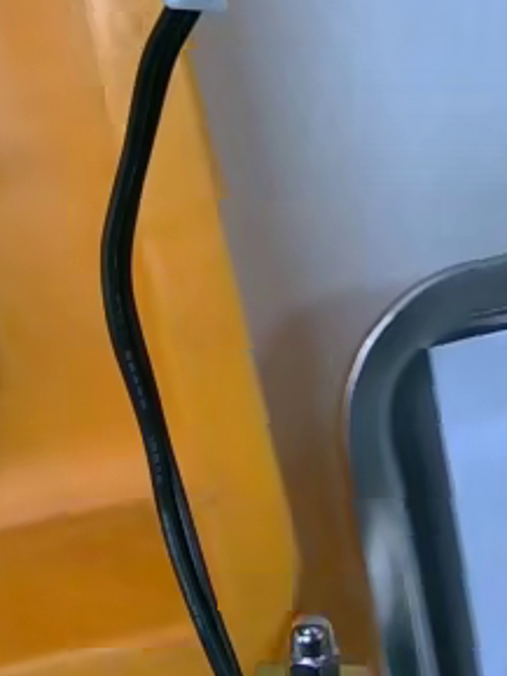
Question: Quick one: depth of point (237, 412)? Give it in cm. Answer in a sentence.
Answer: That's 17.7 centimetres.

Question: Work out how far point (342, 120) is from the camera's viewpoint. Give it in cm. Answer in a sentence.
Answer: Its depth is about 23.2 centimetres.

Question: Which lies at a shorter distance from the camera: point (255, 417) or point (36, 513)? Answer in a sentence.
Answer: Point (255, 417) sits closer.

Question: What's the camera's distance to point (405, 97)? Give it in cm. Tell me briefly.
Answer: Maybe 23.2 centimetres.

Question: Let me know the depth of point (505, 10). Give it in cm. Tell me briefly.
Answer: Looks like 22.8 centimetres.

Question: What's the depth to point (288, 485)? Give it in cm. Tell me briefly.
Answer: Around 25.2 centimetres.

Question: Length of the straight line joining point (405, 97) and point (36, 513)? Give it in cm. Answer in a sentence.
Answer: The distance is about 14.6 centimetres.

